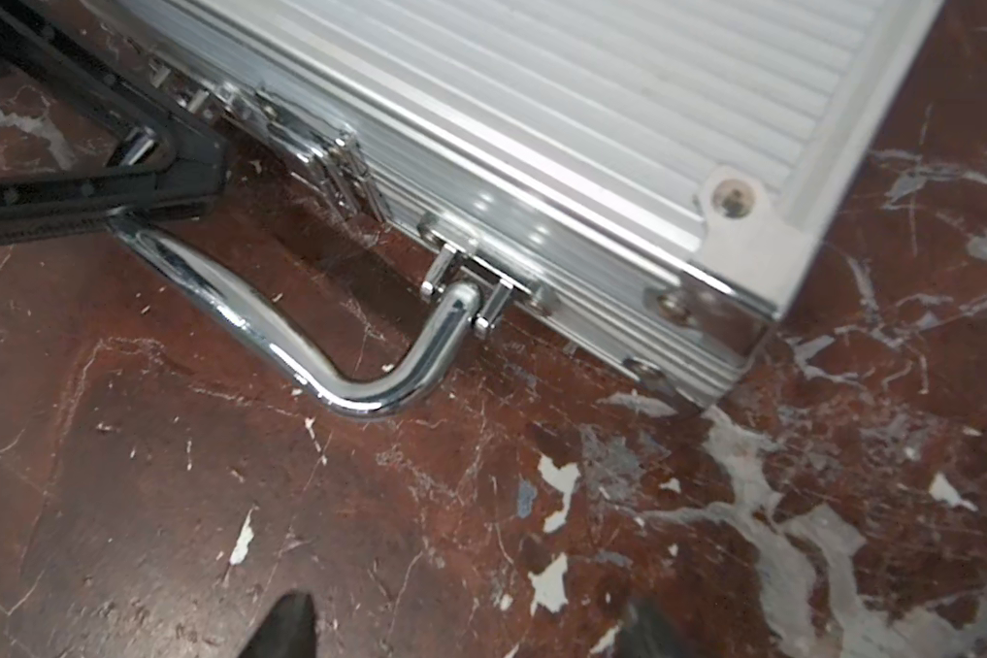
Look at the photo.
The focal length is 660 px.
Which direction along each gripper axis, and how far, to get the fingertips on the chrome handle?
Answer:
61 mm left, then 10 mm up, then 76 mm forward
